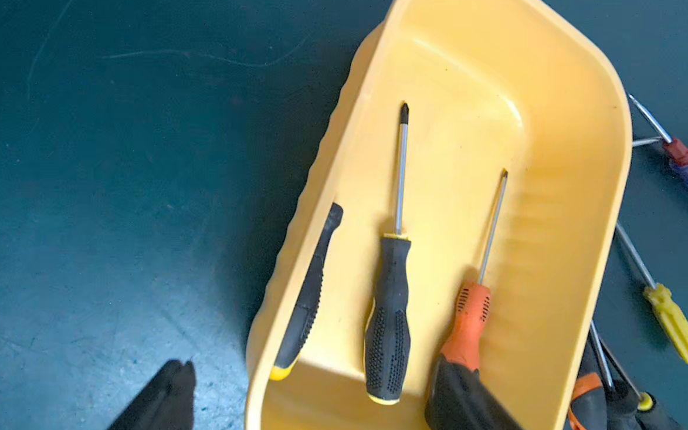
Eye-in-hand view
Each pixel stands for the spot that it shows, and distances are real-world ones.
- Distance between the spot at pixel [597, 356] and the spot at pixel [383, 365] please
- Just about 18.0 centimeters.
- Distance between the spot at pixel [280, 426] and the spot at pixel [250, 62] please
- Just about 17.3 centimeters.
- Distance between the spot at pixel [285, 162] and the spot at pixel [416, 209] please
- Just about 8.5 centimeters.
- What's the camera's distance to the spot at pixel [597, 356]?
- 30.5 centimeters.
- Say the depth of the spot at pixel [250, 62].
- Depth: 20.1 centimeters.
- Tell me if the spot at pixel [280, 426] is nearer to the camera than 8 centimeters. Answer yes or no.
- No
